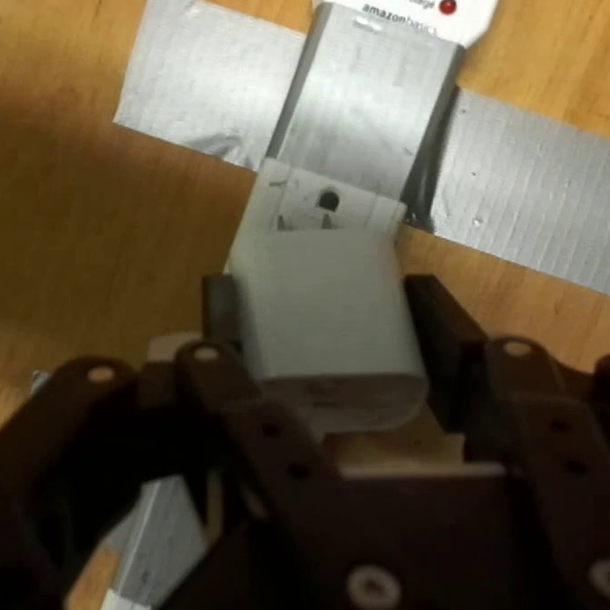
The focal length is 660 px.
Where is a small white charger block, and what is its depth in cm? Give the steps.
Pixel: (327, 305)
Edges: (313, 230), (345, 431)
Span in the image = sqrt((345 - 313)^2 + (431 - 230)^2) = 204 px
Physical span ≈ 5.1 cm
Depth = focal length * physical span / span in the image = 660 * 5.1 / 204 = 16.5 cm
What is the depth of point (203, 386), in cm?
11.1
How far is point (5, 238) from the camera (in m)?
0.220
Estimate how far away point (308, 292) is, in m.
0.158
